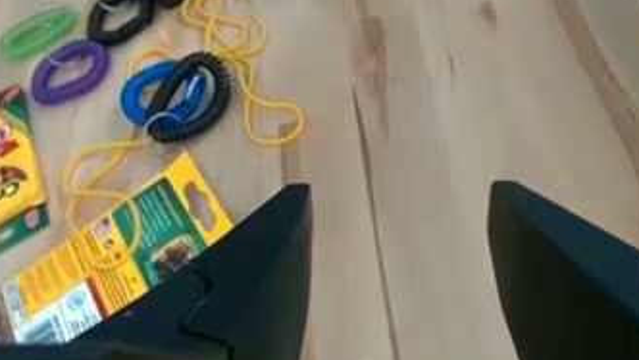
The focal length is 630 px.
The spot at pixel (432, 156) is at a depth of 30.8cm.
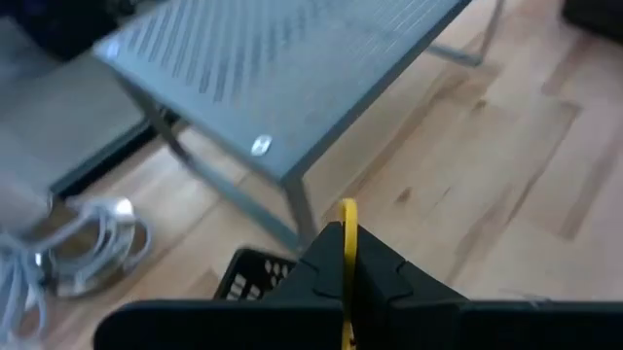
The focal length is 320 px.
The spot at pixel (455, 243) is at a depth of 26.2cm.
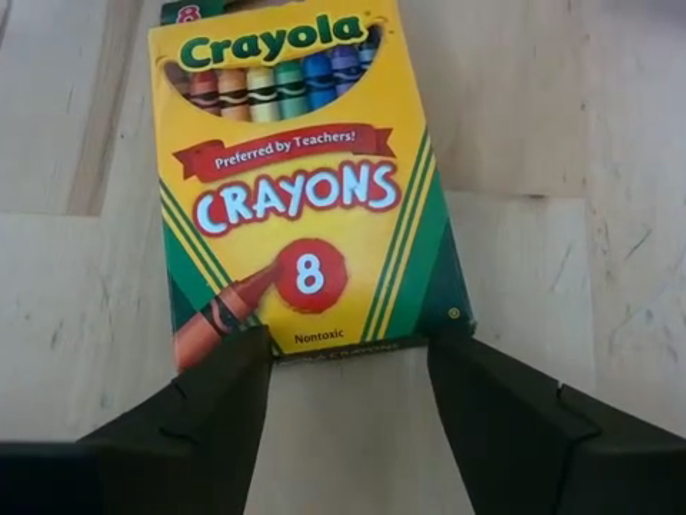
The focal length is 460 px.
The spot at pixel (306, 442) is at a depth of 10.8cm.
